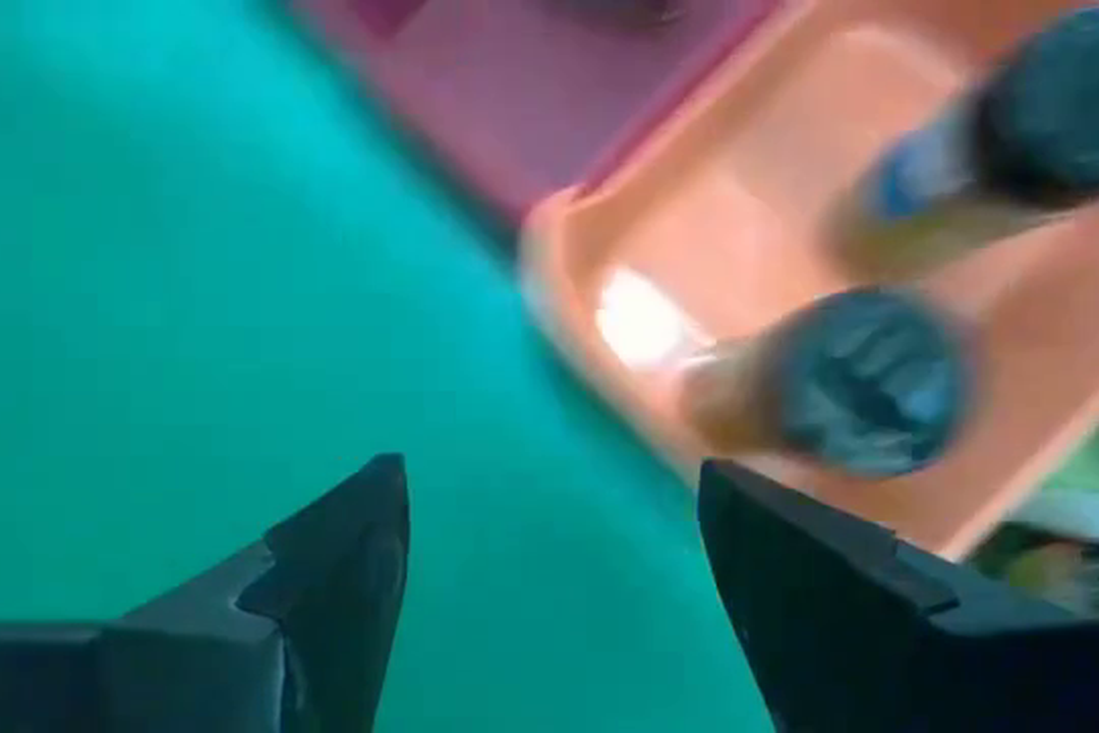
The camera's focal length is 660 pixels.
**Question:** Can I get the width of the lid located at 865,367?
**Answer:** 45 millimetres

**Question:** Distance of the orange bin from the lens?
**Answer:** 256 millimetres

